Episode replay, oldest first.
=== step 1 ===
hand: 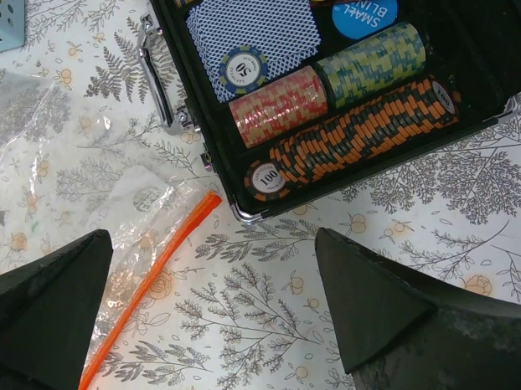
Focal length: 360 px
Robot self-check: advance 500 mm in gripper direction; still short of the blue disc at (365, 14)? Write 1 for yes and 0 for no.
0
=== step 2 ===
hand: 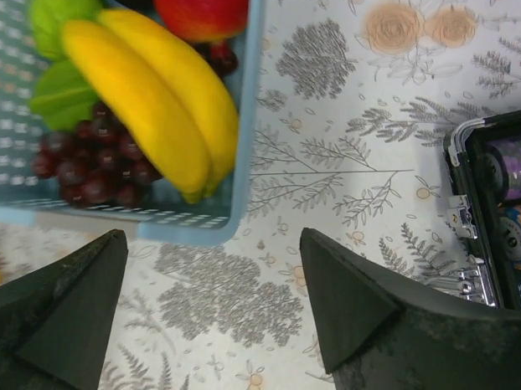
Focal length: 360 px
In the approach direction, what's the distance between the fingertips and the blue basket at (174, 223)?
approx. 53 mm
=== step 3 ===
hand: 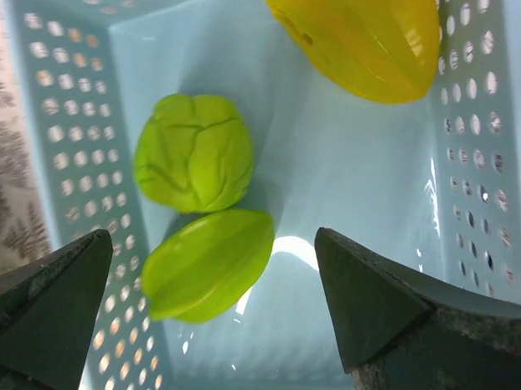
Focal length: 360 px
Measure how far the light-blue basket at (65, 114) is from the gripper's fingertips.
approx. 119 mm
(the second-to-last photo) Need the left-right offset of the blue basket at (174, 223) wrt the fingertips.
25 mm to the left
